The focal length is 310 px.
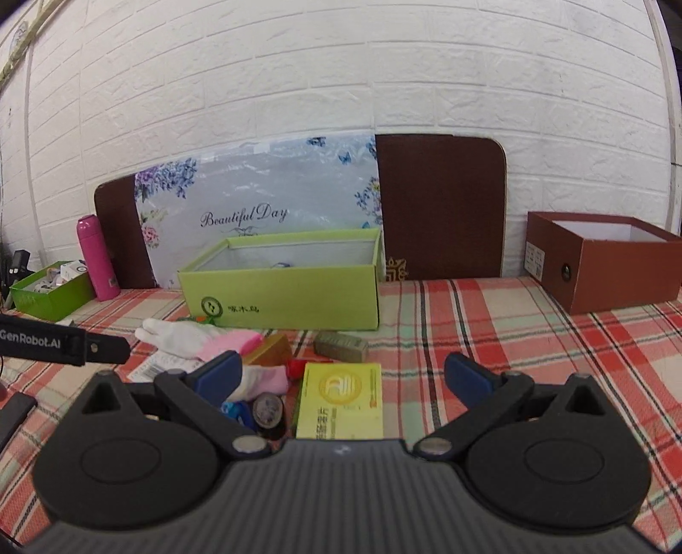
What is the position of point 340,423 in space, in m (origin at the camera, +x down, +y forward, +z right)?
(0.114, 0.226, -0.001)

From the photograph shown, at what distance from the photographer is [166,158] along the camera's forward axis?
1.751 feet

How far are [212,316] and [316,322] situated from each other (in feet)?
0.510

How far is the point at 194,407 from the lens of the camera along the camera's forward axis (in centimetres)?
6.8

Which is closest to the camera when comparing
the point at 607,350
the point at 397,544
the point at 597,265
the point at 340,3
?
the point at 397,544

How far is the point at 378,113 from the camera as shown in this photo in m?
0.468

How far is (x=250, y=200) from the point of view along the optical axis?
52.2cm

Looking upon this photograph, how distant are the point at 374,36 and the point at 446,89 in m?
0.149

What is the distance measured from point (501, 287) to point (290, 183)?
38.1cm

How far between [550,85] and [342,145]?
401 millimetres

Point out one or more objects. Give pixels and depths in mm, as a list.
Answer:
- flat yellow-green carton (341, 399): 242 mm

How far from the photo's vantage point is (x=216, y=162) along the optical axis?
50.4 centimetres

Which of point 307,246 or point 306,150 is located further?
point 307,246

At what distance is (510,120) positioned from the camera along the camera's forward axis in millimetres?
438

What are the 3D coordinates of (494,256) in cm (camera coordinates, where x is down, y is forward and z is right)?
(-3.3, 50.3, 26.5)

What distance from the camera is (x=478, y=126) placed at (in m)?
0.452

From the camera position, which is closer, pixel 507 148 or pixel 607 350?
pixel 607 350

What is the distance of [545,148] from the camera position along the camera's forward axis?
444 millimetres
